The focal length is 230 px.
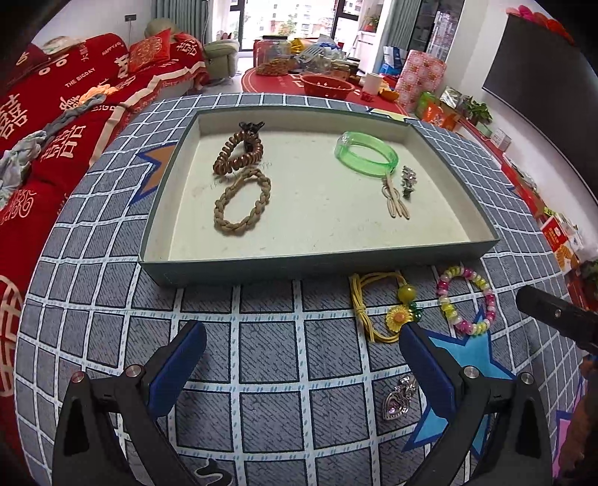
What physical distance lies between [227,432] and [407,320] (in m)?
0.13

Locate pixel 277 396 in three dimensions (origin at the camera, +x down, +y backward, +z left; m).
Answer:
(0.078, -0.111, 0.013)

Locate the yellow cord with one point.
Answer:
(377,310)

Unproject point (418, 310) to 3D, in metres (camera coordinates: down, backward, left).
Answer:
(0.037, -0.140, -0.080)

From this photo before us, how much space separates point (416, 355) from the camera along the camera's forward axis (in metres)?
0.09

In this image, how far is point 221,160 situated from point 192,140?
6.0 centimetres

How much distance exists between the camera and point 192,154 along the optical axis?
0.688 ft

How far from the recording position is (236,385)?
0.11 m

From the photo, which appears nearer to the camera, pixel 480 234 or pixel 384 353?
pixel 384 353

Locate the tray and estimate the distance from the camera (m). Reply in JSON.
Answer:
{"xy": [317, 262], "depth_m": 0.130}

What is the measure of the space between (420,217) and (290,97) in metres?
0.31

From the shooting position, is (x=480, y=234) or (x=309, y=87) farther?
(x=309, y=87)

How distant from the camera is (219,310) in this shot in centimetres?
13.4

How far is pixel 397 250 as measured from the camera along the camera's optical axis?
0.13m

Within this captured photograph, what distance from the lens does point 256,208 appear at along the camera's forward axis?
0.555 feet

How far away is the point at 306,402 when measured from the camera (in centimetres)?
11.1

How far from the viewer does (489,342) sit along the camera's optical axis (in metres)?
0.14

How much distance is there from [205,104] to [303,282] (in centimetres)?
35.8

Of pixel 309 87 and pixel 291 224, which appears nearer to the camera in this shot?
pixel 291 224
